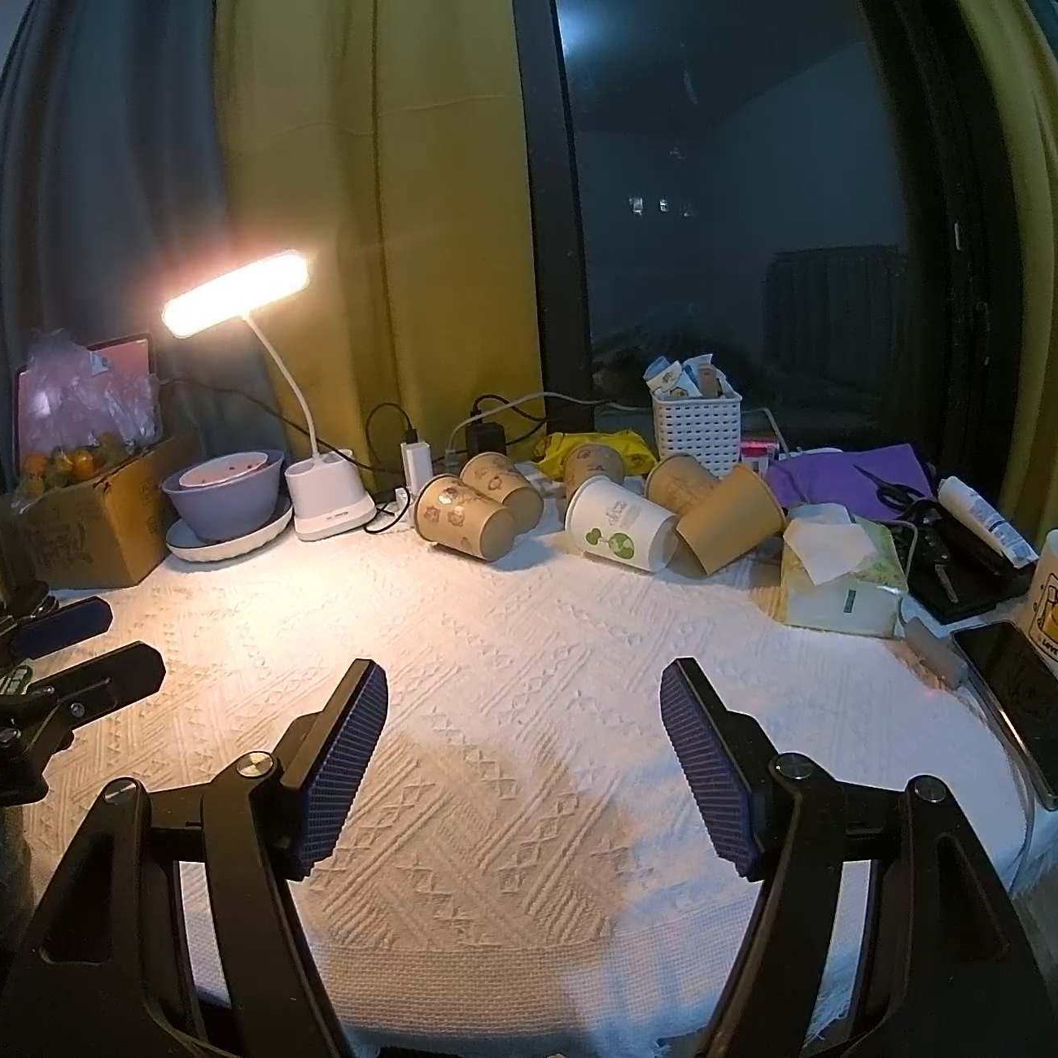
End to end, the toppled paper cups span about 9.9 cm.
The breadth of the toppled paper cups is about 6.2 cm.
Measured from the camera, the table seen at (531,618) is 38.0 cm away.
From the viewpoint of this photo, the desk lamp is 57.6 cm away.
